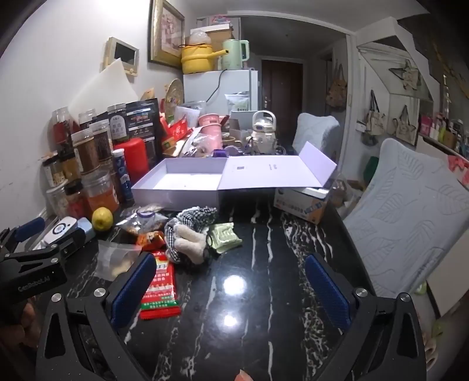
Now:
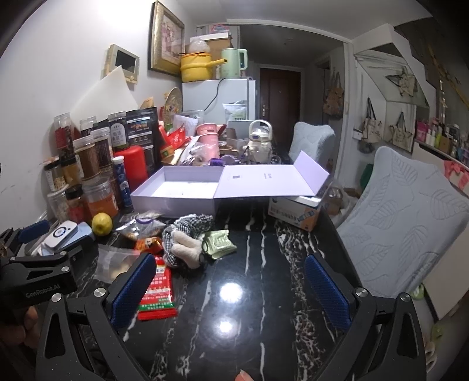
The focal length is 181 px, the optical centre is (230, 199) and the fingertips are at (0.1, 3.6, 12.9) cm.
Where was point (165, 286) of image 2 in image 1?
[168, 283]
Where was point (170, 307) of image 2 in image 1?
[173, 305]
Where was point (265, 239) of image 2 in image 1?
[271, 232]
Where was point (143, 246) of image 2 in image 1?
[144, 241]
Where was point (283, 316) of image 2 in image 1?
[291, 313]
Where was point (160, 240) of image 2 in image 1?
[162, 234]
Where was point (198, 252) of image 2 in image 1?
[202, 246]
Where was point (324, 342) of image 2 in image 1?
[333, 340]
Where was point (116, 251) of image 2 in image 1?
[117, 246]
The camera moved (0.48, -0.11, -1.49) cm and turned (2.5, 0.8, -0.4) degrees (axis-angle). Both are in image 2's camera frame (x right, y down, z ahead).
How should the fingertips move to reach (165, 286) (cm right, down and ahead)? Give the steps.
In image 1: (168, 283)
Lens distortion: too large to triangulate
Depth: about 24.5 cm
Right of the camera: about -10.0 cm
Down from the camera: about 13.4 cm
From the fingertips = (right, down, depth) - fingertips = (-10.0, 13.4, 24.5) - (0.1, 3.6, 12.9) = (-10.1, 9.8, 11.6) cm
Is that point where the fingertips would close? no
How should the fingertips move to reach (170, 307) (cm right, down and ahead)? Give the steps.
In image 1: (173, 305)
Lens distortion: too large to triangulate
Depth: about 21.4 cm
Right of the camera: about -8.6 cm
Down from the camera: about 15.2 cm
From the fingertips = (right, down, depth) - fingertips = (-8.6, 15.2, 21.4) - (0.1, 3.6, 12.9) = (-8.7, 11.6, 8.5) cm
Is that point where the fingertips would close? no
